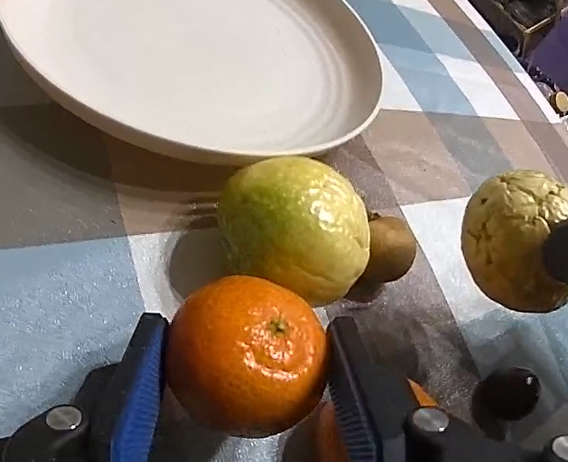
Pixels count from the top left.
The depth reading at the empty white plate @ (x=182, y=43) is 223 millimetres.
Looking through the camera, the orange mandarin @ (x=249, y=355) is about 108 millimetres away.
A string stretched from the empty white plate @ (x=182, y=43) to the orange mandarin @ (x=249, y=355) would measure 173 millimetres.
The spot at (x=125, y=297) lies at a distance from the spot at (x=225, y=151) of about 60 millimetres.
